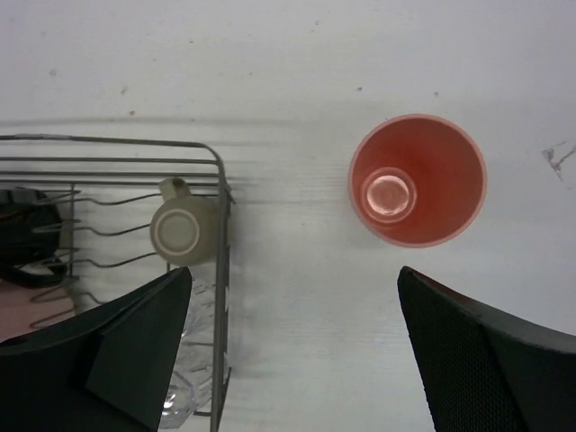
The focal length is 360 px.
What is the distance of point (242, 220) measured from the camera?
0.37 metres

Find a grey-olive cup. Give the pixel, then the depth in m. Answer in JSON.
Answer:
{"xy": [182, 233], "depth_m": 0.289}

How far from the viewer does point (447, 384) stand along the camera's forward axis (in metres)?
0.10

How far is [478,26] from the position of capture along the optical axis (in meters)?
0.33

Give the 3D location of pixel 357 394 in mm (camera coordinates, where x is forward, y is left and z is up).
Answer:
(353, -63, -174)

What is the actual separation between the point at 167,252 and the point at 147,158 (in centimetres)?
13.1

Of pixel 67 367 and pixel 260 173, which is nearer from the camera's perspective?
pixel 67 367

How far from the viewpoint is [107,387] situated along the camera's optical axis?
83mm

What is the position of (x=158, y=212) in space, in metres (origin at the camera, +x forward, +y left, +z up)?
(0.296, 0.114, 0.007)

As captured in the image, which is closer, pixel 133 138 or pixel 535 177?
pixel 535 177

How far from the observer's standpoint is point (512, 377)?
0.227 feet

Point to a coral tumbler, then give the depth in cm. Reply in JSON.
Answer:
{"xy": [416, 181], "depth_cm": 33.5}

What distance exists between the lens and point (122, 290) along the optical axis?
1.241ft

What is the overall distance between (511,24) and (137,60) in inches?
14.74

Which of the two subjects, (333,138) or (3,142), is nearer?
(333,138)

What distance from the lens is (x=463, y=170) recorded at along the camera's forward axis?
0.24 meters

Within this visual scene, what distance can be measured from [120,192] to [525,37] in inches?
16.93

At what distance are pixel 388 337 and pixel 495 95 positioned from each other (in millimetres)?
254

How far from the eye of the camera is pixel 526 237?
0.33 meters
